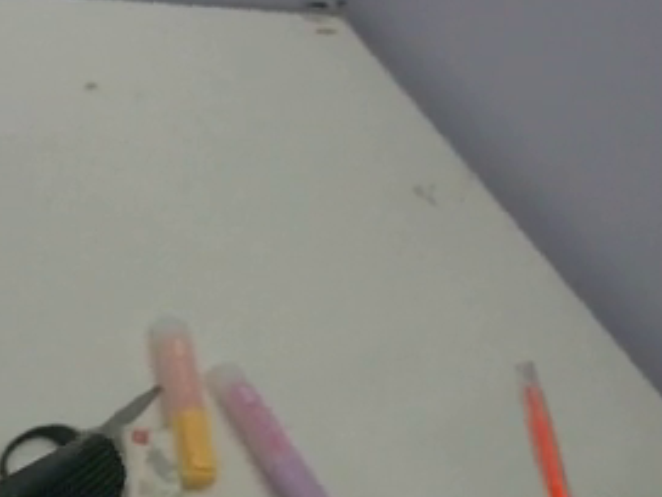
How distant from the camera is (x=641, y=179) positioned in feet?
2.907

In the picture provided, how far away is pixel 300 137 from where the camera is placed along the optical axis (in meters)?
0.850

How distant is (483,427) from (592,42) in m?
0.417

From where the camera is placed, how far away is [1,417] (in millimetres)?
514

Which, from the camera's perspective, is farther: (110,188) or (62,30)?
(62,30)

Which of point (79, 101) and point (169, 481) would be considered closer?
point (169, 481)

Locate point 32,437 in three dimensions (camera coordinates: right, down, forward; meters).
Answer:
(-0.156, 0.100, 0.513)

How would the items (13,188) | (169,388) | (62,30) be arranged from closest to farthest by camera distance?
(169,388), (13,188), (62,30)

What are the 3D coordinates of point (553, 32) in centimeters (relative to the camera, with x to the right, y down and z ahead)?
(22.1, -21.1, 93.6)

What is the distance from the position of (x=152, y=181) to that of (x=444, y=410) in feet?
0.883

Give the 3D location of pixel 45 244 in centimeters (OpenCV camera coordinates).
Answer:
(-17.6, -0.1, 61.6)

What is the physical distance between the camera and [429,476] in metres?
0.633

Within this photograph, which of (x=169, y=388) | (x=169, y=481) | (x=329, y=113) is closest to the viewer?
(x=169, y=481)

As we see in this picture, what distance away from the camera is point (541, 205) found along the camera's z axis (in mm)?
964

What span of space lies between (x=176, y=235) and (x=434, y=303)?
0.219 meters

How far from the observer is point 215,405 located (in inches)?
23.15

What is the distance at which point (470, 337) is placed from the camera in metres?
0.765

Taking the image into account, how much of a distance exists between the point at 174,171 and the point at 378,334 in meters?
0.194

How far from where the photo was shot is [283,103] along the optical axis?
876 millimetres

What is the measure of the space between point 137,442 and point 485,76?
0.611m

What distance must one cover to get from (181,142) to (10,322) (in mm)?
243

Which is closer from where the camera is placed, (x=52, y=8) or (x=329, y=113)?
(x=52, y=8)

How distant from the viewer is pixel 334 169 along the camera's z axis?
0.842 meters
